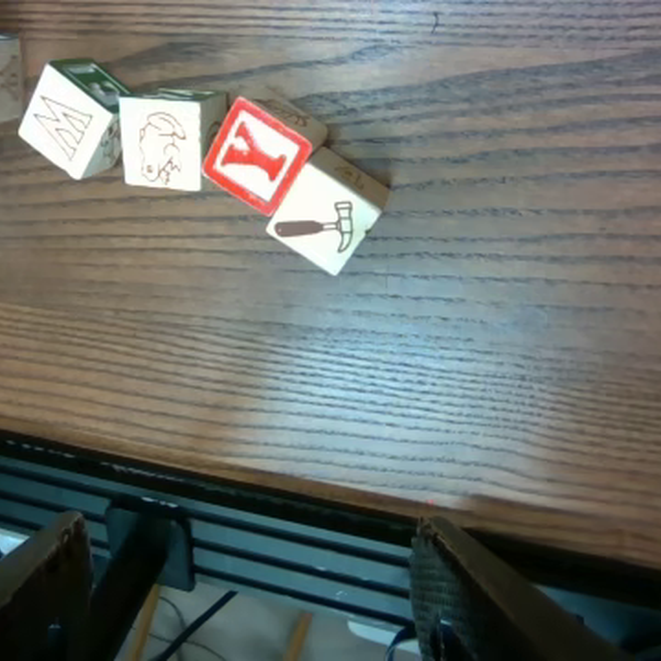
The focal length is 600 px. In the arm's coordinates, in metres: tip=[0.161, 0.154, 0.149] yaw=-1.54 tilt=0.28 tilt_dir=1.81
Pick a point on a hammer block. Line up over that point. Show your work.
Hammer block: pixel (324, 219)
Spot straight below the gripper: (352, 260)
Gap right in the picture: about -0.011 m
Gap up in the picture: about 0.013 m
Picture right, in the arm's axes = (cos(yaw), sin(yaw)) = (cos(-1.54), sin(-1.54)) = (0.031, -1.000)
Picture up, in the arm's axes = (-sin(yaw), cos(yaw)) = (1.000, 0.031)
Move = gap right * picture right + gap up * picture up = -0.011 * (0.031, -1.000) + 0.013 * (1.000, 0.031) = (0.013, 0.011) m
Goal = tip + move = (0.161, 0.154) + (0.013, 0.011) = (0.174, 0.165) m
Distance to move = sqrt(0.013^2 + 0.011^2) = 0.017 m
Lined up before moving (within 0.02 m)? 0.017 < 0.02, so yes
